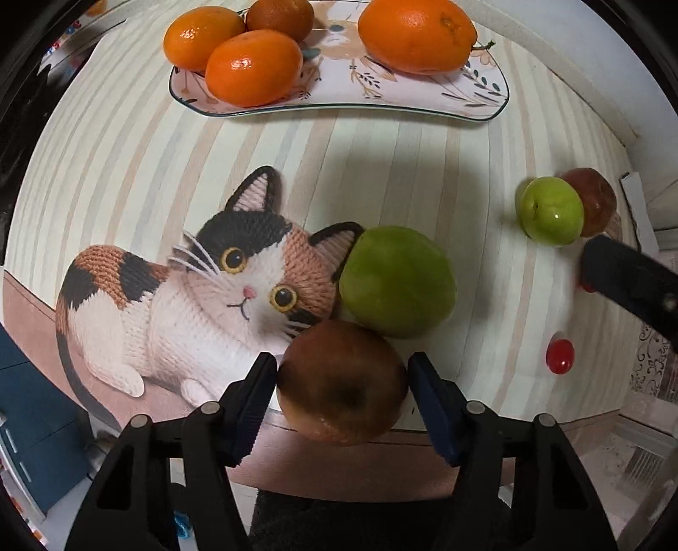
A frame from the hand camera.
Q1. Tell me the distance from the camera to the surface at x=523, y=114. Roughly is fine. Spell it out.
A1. seven inches

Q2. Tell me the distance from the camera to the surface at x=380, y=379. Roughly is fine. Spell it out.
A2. four inches

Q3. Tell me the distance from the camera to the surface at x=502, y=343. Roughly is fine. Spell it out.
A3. six inches

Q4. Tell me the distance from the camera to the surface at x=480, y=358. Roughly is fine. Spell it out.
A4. six inches

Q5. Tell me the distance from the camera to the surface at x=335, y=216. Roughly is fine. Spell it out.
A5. six inches

